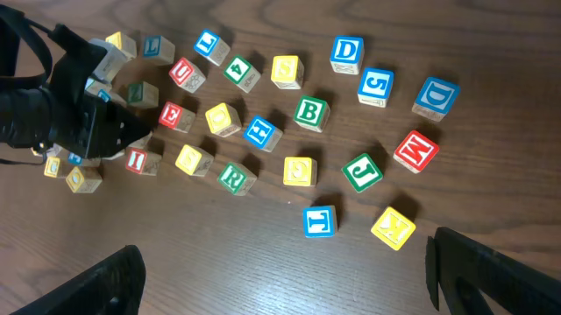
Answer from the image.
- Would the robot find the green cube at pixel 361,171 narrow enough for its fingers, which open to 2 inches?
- Yes.
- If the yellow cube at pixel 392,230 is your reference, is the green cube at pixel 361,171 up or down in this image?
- Up.
